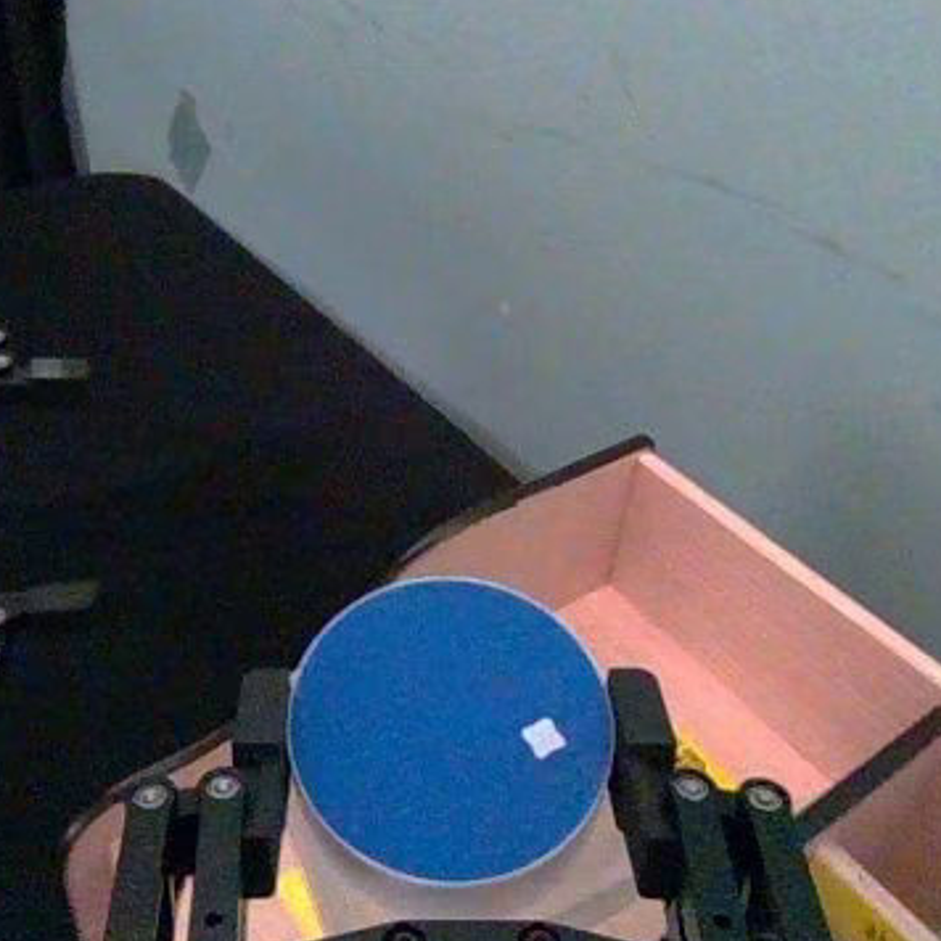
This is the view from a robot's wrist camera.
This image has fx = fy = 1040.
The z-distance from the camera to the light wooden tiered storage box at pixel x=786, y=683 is 285 millimeters.
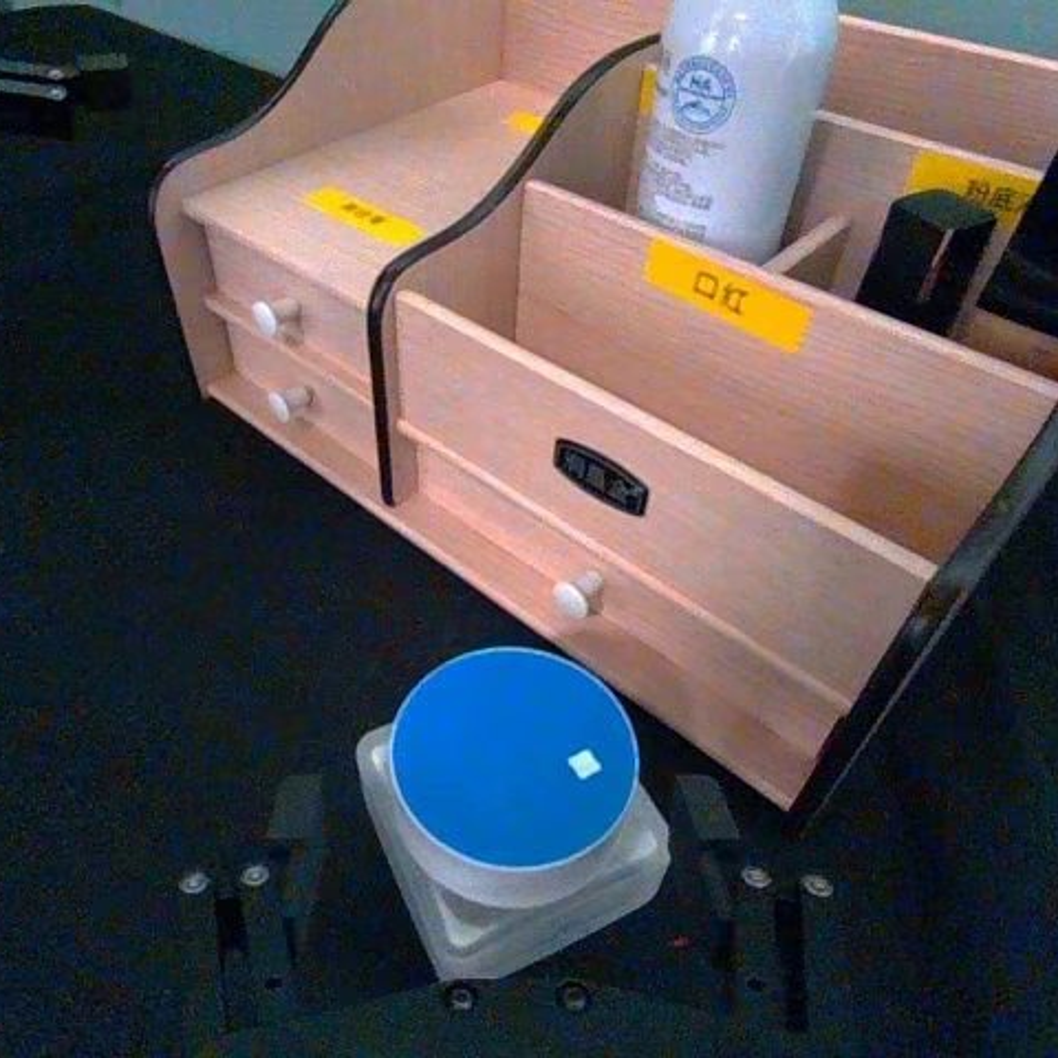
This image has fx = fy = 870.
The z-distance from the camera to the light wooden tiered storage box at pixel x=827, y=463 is 243 millimeters.
